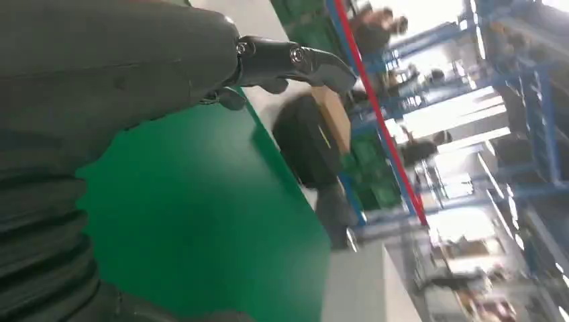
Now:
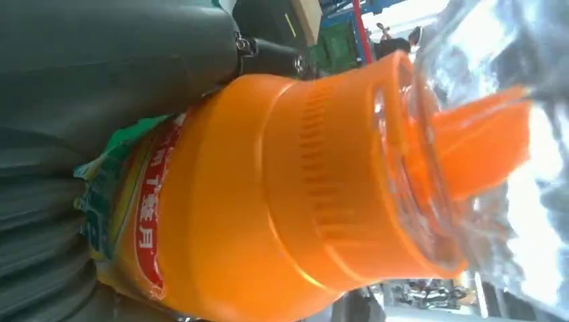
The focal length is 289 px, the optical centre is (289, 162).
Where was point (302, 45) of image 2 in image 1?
[336, 155]
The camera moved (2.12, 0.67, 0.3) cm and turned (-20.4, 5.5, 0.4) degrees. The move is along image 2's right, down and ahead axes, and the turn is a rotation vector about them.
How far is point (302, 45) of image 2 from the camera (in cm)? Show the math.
Match in image 1: (336, 155)
Lens distortion: small
Corrected for the turn = (336, 155) rotated by (20.4, -5.5, -0.4) degrees = (310, 47)
Parallax in x = 310 - 302 = 8 px, too small to triangulate
Depth by eye: about 84.5 cm
